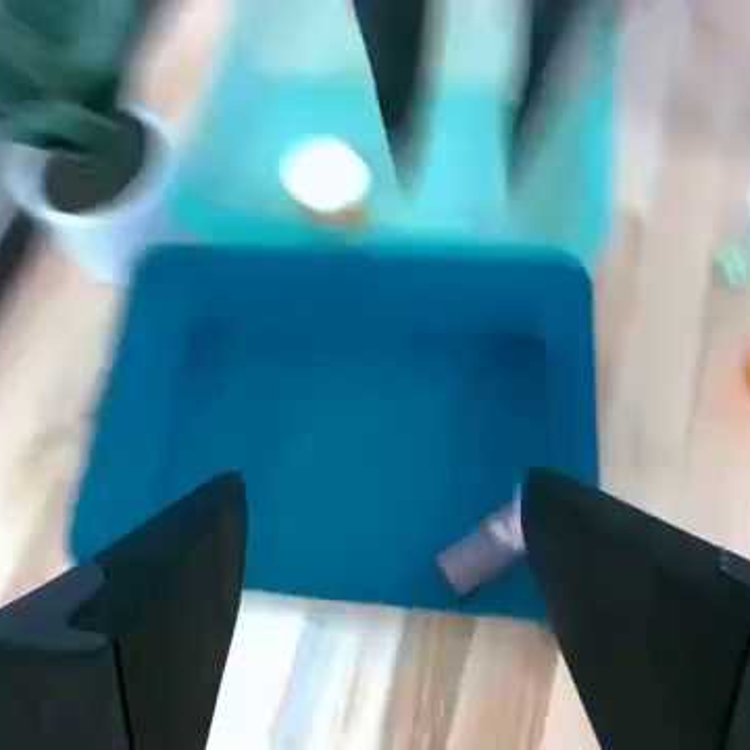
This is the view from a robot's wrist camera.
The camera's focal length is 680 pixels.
**Moving forward 70 cm along where it's aimed, does the hand stay short of the white cap? True or false?**
false

**Give the lateral move that would center the gripper on the white cap.**
left by 0.8 cm

**Teleop check: in the wrist view, should I jog up or down to line up with the white cap, and how far?**
up by 3.2 cm

